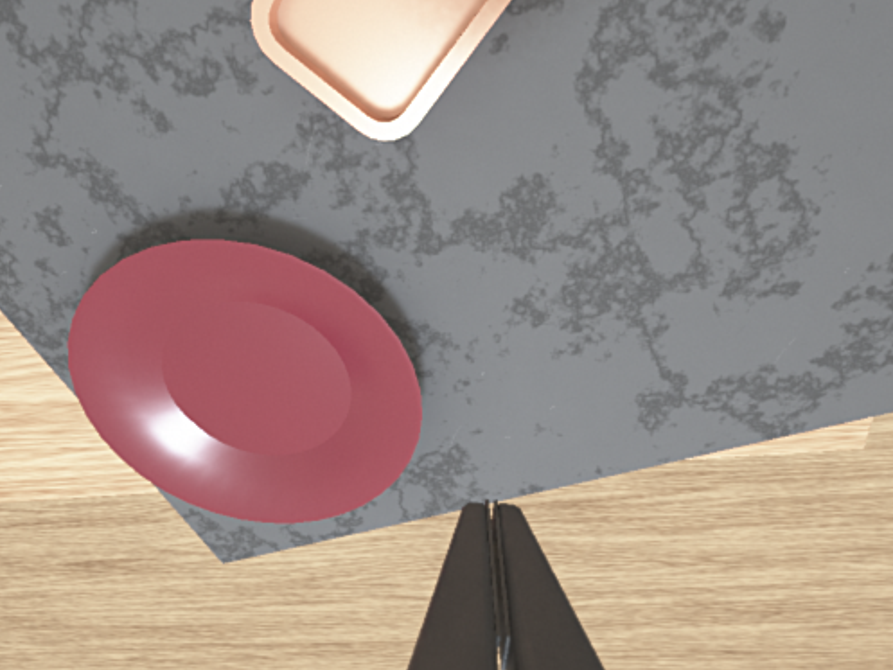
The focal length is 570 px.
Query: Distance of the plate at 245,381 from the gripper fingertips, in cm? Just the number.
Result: 22.4
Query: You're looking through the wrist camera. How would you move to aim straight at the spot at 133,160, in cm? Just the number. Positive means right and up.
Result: -14.0, 1.5
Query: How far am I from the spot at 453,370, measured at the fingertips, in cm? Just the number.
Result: 19.1
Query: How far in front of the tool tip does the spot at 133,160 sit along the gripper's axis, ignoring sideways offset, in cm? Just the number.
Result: 17.4
